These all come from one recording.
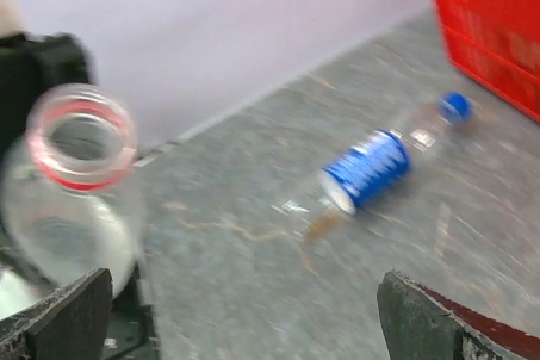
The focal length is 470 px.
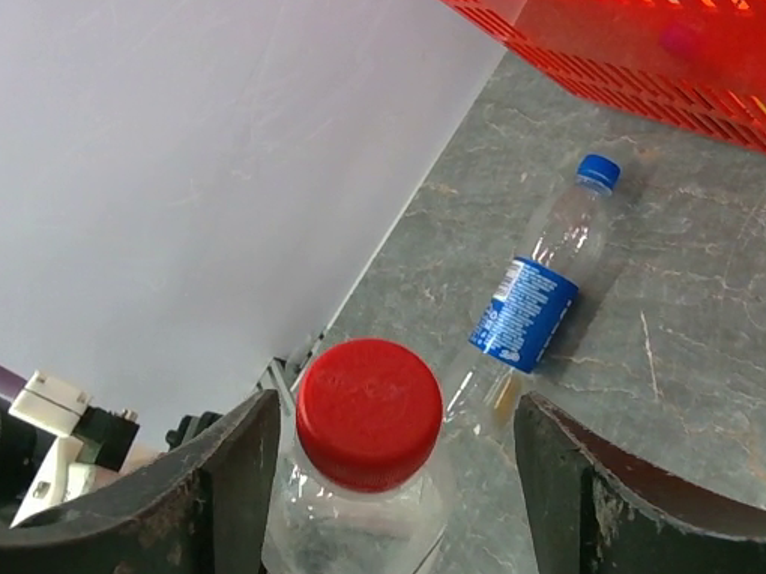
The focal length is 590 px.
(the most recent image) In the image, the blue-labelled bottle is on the right.
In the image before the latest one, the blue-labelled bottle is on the right.
